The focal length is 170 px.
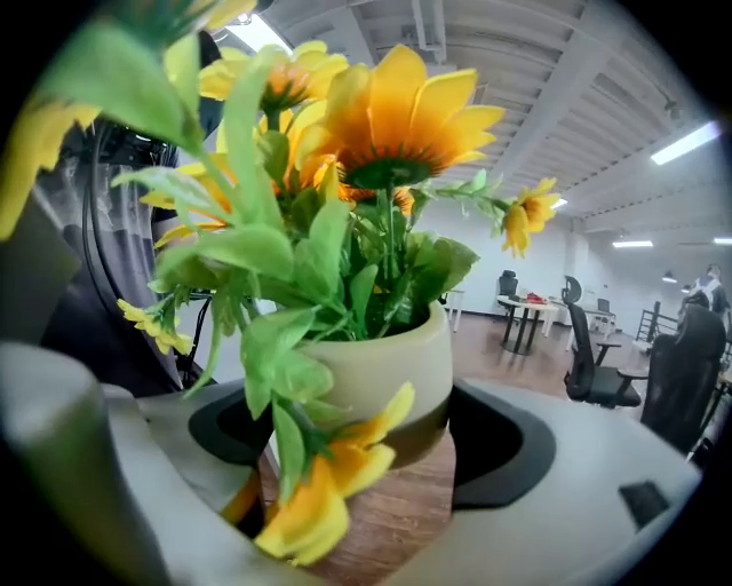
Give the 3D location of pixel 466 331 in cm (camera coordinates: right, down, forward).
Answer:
(180.7, 69.6, 280.9)

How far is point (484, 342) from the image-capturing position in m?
2.347

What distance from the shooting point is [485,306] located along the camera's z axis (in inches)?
145.88

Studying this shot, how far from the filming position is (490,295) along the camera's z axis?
11.949 ft

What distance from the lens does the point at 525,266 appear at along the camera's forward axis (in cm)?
325.6

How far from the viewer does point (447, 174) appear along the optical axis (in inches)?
107.37

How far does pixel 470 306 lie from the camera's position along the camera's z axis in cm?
381.8

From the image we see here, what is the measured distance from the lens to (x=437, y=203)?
3.690 metres

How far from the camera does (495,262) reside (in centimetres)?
348.8

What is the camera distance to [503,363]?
5.657 ft

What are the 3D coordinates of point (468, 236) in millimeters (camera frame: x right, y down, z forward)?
(2416, -1328, 3601)

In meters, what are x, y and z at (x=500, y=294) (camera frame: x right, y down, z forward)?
(3.241, 0.048, 3.531)
